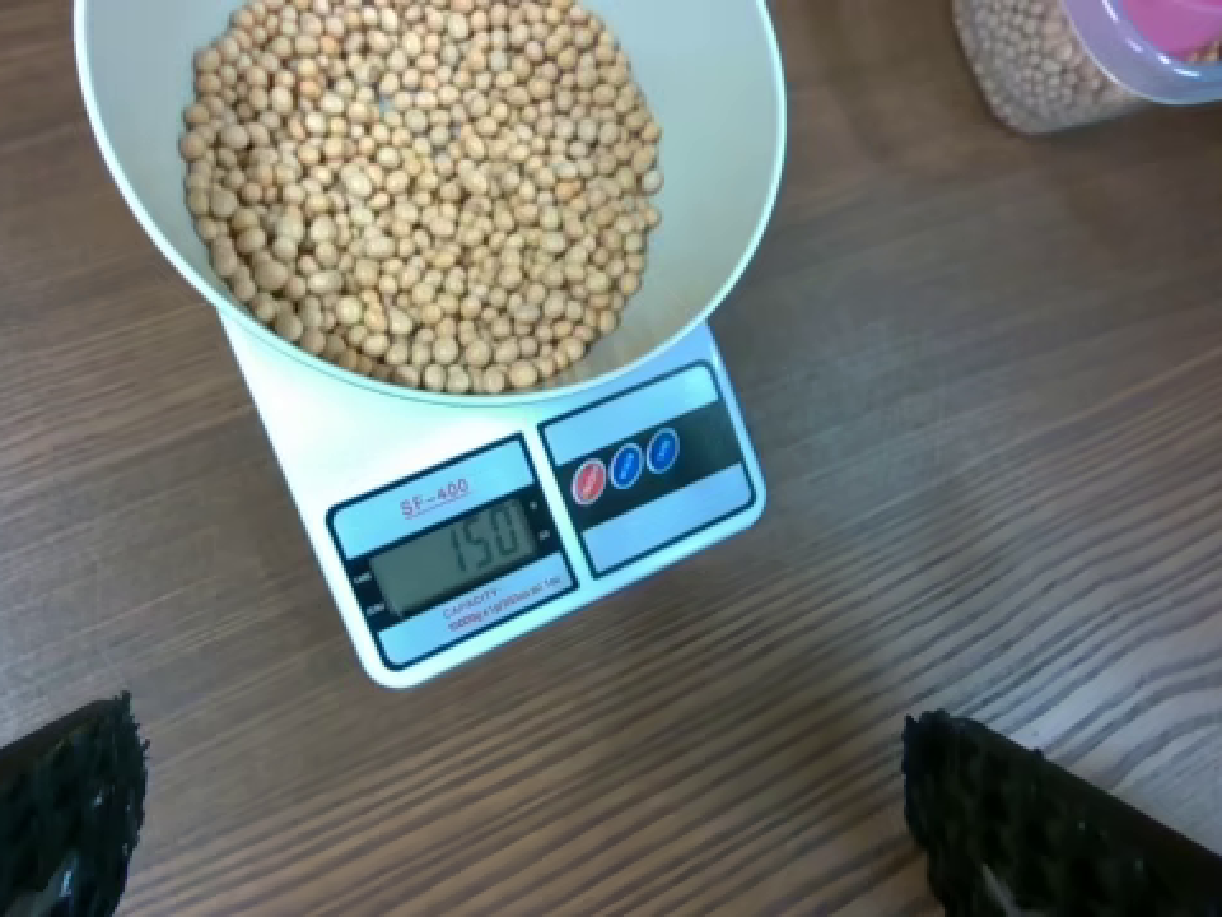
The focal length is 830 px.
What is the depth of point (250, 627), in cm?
26.2
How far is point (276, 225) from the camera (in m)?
0.222
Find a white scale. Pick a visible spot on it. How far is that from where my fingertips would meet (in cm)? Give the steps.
Where the fingertips would meet: pixel (537, 753), depth ≈ 9.5 cm
White scale: pixel (487, 513), depth ≈ 26.7 cm
Forward = object depth − fingertip depth = 26.7 − 9.5 = 17.2 cm
Right of the fingertips ≈ -1.8 cm
Down from the fingertips ≈ -1.7 cm
Total distance = √(forward² + right² + down²) = √(17.2² + (-1.8)² + (-1.7)²) = 17.4 cm
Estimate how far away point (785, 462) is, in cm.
31.7
